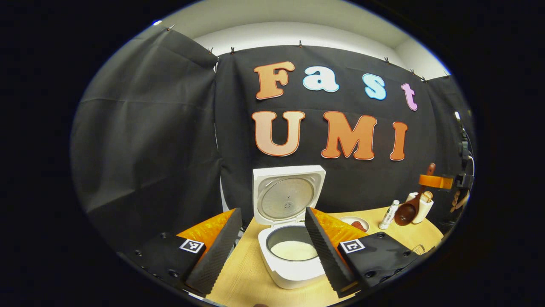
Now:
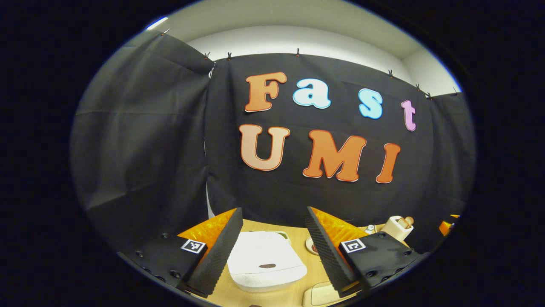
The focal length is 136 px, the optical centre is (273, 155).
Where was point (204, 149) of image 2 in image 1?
[216, 141]
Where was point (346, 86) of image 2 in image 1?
[350, 71]
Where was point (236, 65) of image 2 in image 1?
[241, 58]
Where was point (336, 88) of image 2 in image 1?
[342, 73]
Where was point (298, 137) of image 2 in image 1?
[313, 120]
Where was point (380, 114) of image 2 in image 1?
[384, 96]
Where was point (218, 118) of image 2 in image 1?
[229, 109]
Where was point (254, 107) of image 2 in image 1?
[266, 94]
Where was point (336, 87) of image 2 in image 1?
[341, 73]
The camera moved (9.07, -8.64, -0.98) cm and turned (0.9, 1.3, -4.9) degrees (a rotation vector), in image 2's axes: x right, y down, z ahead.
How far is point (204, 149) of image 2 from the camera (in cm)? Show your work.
In image 1: (216, 141)
Lens distortion: too large to triangulate
Depth ≈ 91.9 cm
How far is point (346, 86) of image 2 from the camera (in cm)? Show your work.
In image 1: (350, 71)
Lens distortion: too large to triangulate
Depth ≈ 67.8 cm
